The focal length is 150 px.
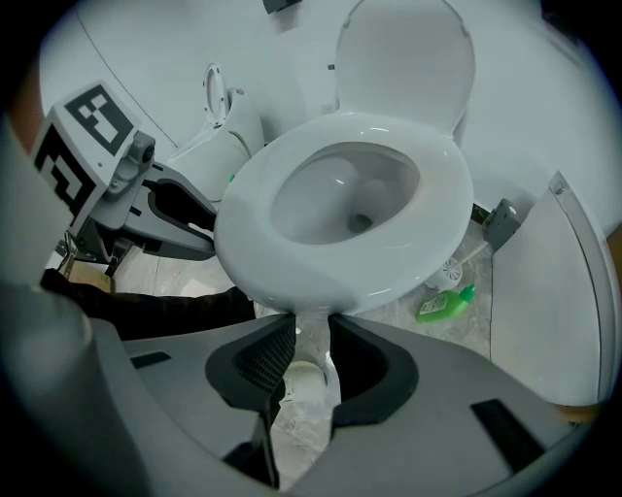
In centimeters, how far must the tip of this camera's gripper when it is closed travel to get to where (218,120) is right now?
119.2

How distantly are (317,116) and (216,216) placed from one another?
0.928 m

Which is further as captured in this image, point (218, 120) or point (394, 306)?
point (218, 120)

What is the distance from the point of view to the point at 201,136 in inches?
29.35

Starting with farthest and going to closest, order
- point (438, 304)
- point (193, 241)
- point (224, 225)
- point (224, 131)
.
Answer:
point (224, 131), point (438, 304), point (224, 225), point (193, 241)

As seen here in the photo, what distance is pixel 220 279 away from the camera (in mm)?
600

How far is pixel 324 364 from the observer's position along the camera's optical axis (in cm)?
39.1

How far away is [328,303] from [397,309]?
0.470m

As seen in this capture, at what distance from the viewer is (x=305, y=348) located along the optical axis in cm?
42.1

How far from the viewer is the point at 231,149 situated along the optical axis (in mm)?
694

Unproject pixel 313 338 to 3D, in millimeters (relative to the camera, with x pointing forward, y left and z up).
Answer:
(437, -1, -306)

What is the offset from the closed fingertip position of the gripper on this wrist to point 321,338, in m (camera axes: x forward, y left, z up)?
(0.328, -0.033, -0.252)

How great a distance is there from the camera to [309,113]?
722mm

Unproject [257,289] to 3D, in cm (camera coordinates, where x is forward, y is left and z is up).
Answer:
(12.0, 4.9, -3.9)

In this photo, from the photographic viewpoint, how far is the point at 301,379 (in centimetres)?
33.7

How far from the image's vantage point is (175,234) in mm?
102

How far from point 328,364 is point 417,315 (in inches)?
13.19

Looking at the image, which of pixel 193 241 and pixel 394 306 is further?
pixel 394 306

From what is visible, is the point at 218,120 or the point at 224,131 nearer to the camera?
the point at 224,131

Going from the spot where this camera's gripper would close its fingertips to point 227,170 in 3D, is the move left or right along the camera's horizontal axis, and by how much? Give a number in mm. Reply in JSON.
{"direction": "left", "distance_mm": 506}

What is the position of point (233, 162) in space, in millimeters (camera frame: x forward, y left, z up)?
(754, 474, 493)

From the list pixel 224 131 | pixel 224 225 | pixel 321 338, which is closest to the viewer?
pixel 224 225

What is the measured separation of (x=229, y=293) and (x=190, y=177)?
0.763m

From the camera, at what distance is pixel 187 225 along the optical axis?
11.8 centimetres

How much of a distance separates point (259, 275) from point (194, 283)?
731mm

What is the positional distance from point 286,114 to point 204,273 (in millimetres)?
1102

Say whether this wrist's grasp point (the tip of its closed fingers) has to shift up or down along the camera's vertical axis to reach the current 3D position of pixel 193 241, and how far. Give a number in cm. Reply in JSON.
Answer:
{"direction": "up", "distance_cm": 5.7}
